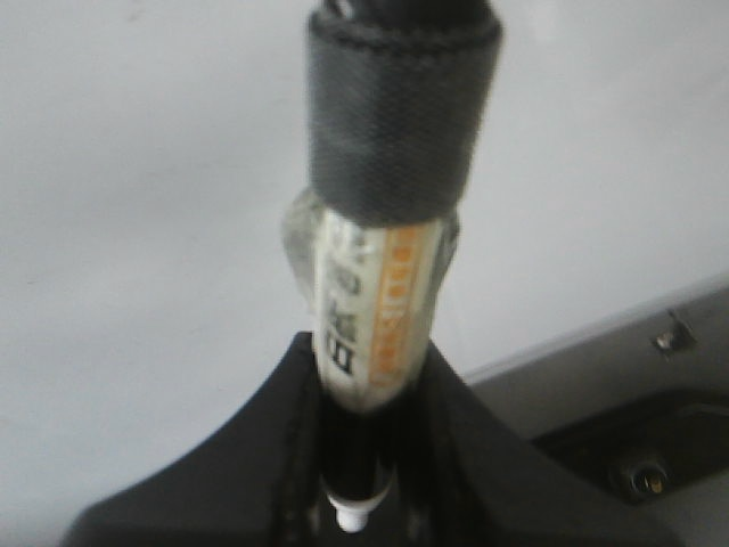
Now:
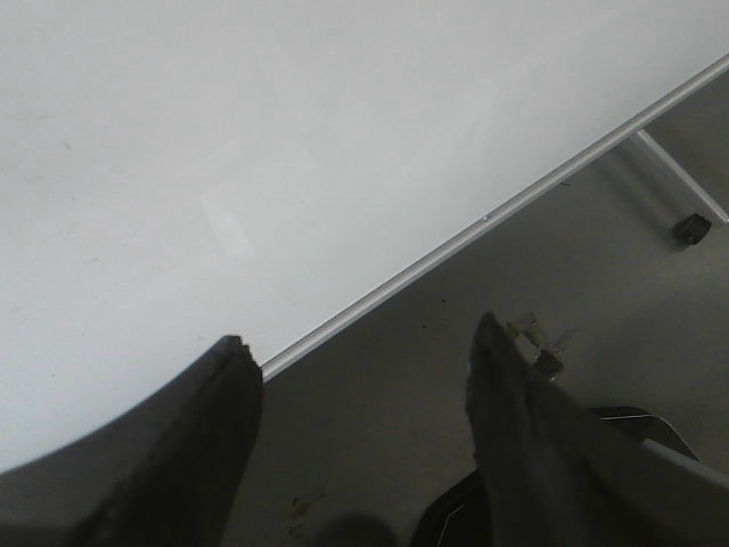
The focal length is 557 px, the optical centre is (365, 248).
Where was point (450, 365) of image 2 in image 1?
hidden
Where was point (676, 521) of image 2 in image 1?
on the gripper
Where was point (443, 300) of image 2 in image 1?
hidden
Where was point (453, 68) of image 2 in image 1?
out of view
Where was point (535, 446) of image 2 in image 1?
on the gripper
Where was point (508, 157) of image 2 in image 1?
out of view
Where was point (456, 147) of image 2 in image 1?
out of view
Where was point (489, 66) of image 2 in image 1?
out of view
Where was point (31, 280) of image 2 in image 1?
[233, 306]
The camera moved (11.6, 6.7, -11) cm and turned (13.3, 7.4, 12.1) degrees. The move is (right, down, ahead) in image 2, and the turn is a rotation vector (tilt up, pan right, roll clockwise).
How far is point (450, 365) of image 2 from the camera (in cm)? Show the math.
In image 1: hidden, so can't triangulate
Depth: about 110.1 cm
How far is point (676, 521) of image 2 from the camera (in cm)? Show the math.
In image 1: it moves with the camera, so can't triangulate
Depth: about 6.1 cm
